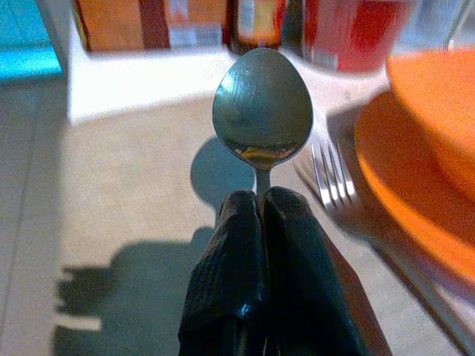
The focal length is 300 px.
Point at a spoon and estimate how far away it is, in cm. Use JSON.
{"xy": [261, 108], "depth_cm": 13.3}
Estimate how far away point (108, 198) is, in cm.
19.2
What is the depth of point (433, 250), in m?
0.157
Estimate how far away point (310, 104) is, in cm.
13.3
